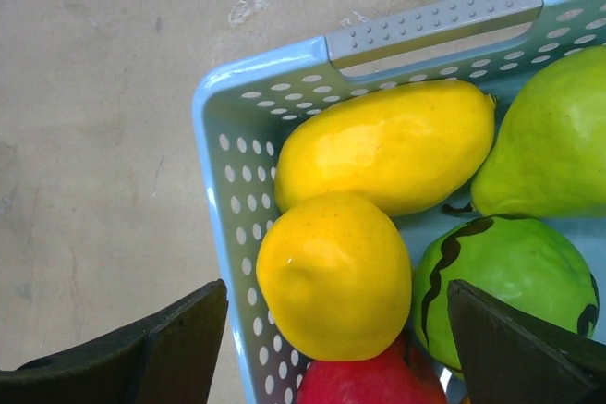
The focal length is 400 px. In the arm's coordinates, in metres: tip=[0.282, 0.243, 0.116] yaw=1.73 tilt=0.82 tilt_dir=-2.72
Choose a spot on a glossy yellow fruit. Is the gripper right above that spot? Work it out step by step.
Glossy yellow fruit: pixel (330, 258)
Spot straight below the gripper: (344, 293)
Error right in the image ≈ -0.005 m
Error up in the image ≈ 0.013 m
Image right, in the arm's axes = (cos(yaw), sin(yaw)) = (cos(1.73), sin(1.73)) = (-0.159, 0.987)
Image up, in the arm's axes = (-sin(yaw), cos(yaw)) = (-0.987, -0.159)
Move = error right × image right + error up × image up = -0.005 × (-0.159, 0.987) + 0.013 × (-0.987, -0.159) = (-0.012, -0.007) m
New position = tip + move = (0.282, 0.243) + (-0.012, -0.007) = (0.270, 0.236) m
Distance to move = √((-0.012)² + (-0.007)²) = 0.014 m
Lined up (within 0.02 m)? 0.014 < 0.02, so yes
